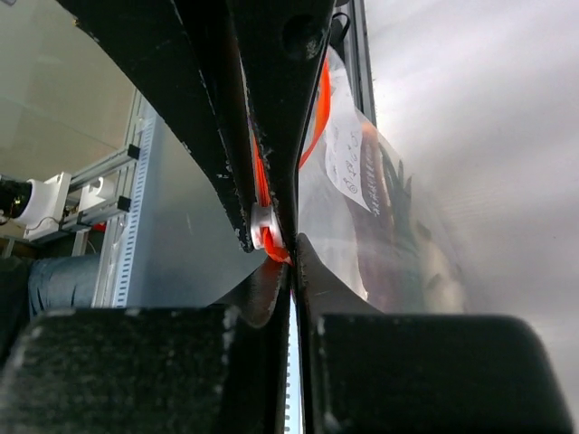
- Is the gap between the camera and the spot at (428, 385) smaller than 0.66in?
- No
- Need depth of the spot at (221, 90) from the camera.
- I'd estimate 3.1in.
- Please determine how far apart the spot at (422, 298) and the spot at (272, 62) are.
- The distance is about 13.1in.
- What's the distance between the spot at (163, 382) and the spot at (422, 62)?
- Just about 19.0in.
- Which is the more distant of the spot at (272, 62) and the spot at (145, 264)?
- That's the spot at (145, 264).
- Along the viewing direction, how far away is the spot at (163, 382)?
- 1.5in or so.
